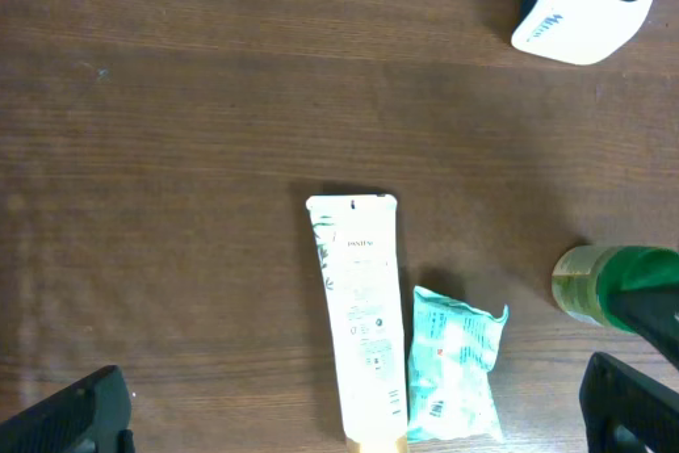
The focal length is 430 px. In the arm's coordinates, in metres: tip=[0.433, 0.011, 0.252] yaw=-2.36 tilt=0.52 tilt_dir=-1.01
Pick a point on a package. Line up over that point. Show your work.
Package: at (456, 328)
Where the gripper would land: (304, 293)
Offset right in the picture ≈ 0.116 m
Offset up in the picture ≈ -0.024 m
Picture right, in the arm's axes = (cos(yaw), sin(yaw)) = (cos(-2.36), sin(-2.36)) = (-0.710, -0.704)
Picture up, in the arm's axes = (-sin(yaw), cos(yaw)) = (0.704, -0.710)
Move = offset right × picture right + offset up × picture up = 0.116 × (-0.710, -0.704) + (-0.024) × (0.704, -0.710) = (-0.099, -0.065) m
New position = tip + move = (0.433, 0.011) + (-0.099, -0.065) = (0.334, -0.054) m
Distance to move = √((-0.099)² + (-0.065)²) = 0.118 m
Lined up already (within 0.02 m)? 0.118 ≥ 0.02, so no
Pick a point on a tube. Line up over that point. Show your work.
Tube: at (353, 218)
Where the gripper would land: (304, 293)
Offset right in the picture ≈ 0.037 m
Offset up in the picture ≈ 0.062 m
Picture right, in the arm's axes = (cos(yaw), sin(yaw)) = (cos(-2.36), sin(-2.36)) = (-0.710, -0.704)
Picture up, in the arm's axes = (-sin(yaw), cos(yaw)) = (0.704, -0.710)
Move = offset right × picture right + offset up × picture up = 0.037 × (-0.710, -0.704) + 0.062 × (0.704, -0.710) = (0.017, -0.070) m
New position = tip + move = (0.433, 0.011) + (0.017, -0.070) = (0.450, -0.059) m
Distance to move = √(0.017² + (-0.070)²) = 0.072 m
Lined up already (within 0.02 m)? 0.072 ≥ 0.02, so no
